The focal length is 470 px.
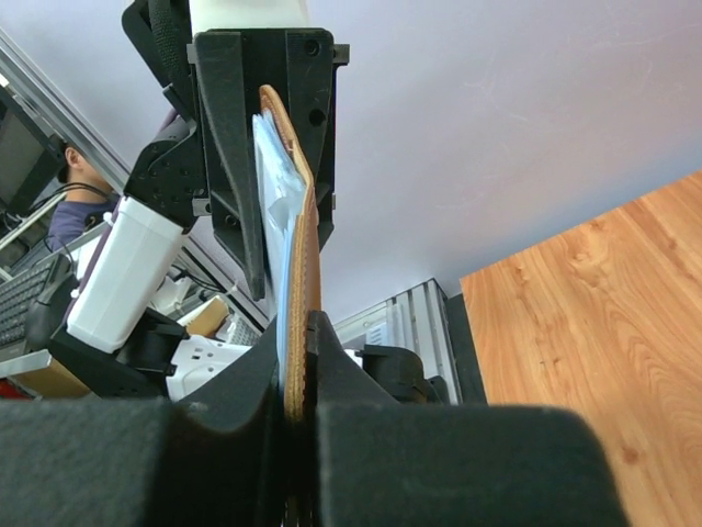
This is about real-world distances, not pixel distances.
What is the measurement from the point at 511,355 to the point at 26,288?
2.170ft

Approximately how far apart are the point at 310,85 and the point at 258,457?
0.611ft

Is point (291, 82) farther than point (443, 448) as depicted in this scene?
Yes

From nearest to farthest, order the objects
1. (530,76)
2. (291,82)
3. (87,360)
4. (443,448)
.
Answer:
1. (443,448)
2. (291,82)
3. (87,360)
4. (530,76)

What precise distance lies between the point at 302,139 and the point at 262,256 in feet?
0.19

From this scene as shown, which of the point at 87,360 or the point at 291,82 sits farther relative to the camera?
the point at 87,360

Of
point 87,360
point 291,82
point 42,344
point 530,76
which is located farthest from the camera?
point 530,76

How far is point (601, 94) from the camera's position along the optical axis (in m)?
0.62

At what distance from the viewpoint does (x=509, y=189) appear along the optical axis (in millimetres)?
693

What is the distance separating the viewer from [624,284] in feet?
1.87

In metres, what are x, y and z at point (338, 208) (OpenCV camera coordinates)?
(-0.020, -0.085, 0.721)

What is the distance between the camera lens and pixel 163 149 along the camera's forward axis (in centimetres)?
31.0

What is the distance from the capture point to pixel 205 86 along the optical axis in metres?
0.20

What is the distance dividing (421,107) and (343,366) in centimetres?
59.0

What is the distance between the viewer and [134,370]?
44.5 cm

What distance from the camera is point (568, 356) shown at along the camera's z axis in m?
0.54

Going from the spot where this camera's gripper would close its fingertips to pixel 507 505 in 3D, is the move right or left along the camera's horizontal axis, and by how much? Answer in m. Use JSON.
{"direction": "right", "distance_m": 0.025}

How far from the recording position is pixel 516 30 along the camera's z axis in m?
0.58

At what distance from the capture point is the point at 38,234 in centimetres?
406.4

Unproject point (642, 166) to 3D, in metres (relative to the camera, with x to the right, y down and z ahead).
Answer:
(0.398, -0.133, 0.665)

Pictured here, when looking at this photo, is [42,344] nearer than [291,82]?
No

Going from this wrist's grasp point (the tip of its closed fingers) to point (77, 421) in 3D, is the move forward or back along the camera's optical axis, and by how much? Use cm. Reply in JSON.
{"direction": "back", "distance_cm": 11.6}

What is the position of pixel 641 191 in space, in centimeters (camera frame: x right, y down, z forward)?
(40.8, -10.2, 68.5)

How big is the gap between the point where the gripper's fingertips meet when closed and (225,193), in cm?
11.4

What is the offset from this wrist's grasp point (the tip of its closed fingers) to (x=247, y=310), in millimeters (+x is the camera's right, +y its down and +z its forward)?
(-166, 62, 663)

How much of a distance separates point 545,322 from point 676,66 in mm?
352

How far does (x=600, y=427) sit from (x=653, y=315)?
0.14m
